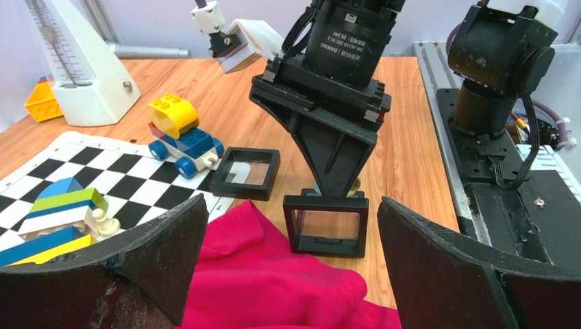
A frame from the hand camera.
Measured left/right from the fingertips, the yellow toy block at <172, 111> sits 14.2 cm to the left.
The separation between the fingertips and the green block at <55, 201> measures 31.6 cm.
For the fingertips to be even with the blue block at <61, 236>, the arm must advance 4.6 cm.
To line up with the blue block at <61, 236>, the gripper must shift left.
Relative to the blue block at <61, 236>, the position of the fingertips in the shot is higher.
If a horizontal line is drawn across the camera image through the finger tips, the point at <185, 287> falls below it.
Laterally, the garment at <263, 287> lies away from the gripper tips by 2.4 cm to the left.
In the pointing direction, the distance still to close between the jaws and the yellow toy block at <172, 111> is 18.4 cm.
